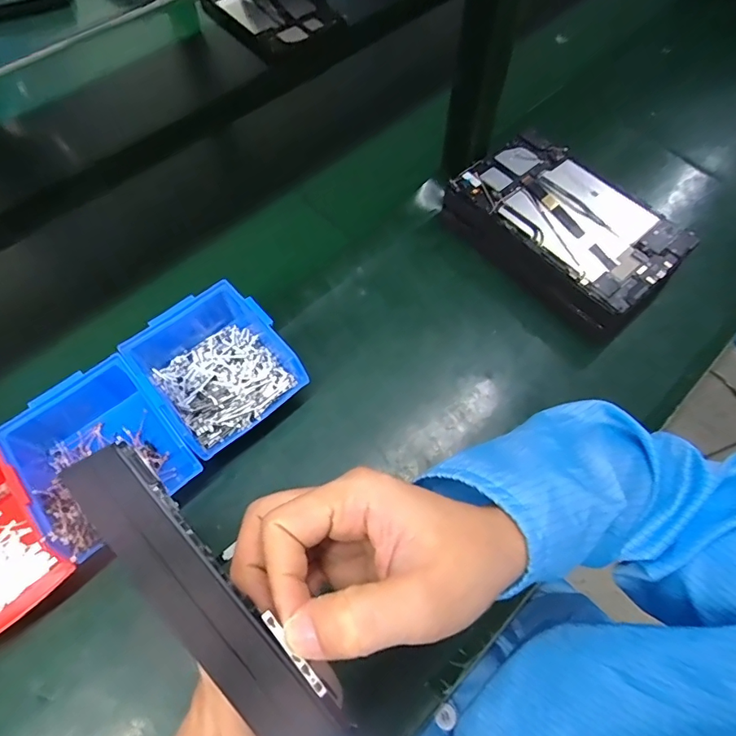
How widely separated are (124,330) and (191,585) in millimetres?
502

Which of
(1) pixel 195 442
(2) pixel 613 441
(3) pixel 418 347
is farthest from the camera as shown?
(3) pixel 418 347

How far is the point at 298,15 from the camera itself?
790 mm

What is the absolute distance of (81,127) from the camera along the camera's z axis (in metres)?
1.03

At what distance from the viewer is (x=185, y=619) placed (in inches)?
6.82

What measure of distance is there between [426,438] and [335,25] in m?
0.73

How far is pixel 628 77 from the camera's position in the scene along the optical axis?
74.7 centimetres

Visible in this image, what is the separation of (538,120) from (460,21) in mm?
462

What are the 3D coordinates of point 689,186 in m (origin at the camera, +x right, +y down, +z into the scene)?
(0.406, -0.229, 0.584)

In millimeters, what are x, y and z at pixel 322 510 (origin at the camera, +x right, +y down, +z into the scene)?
(-20, 63, 204)

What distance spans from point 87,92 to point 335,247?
2.705 feet

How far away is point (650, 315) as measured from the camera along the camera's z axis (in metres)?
0.51

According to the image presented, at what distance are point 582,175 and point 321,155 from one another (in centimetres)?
38.2

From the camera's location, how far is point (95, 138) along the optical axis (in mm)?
1048

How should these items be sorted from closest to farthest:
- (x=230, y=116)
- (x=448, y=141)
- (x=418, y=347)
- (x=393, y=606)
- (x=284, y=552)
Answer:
(x=393, y=606) < (x=284, y=552) < (x=418, y=347) < (x=448, y=141) < (x=230, y=116)

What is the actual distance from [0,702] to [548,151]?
2.441 ft

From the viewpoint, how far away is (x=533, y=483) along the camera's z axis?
0.861 feet

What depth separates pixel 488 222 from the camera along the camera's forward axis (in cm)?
51.2

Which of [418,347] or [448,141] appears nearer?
[418,347]

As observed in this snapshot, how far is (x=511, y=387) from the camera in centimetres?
48.3

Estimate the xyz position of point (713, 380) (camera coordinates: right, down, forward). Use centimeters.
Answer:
(86.4, 3.2, 115.6)

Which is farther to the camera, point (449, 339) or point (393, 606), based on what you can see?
point (449, 339)

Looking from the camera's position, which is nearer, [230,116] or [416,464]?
[416,464]
